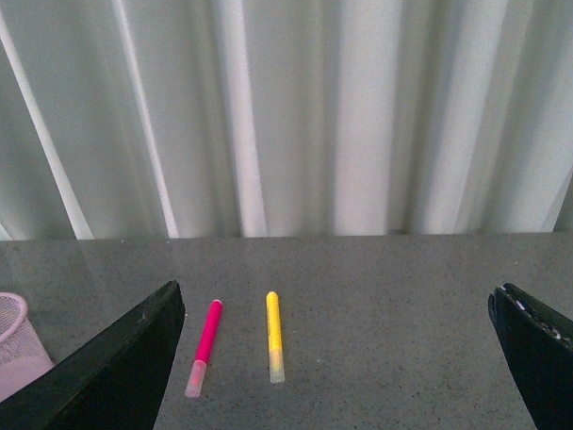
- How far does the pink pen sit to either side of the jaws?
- Left by 0.120 m
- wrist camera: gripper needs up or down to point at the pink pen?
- Down
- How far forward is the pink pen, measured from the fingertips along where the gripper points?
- 0.211 m
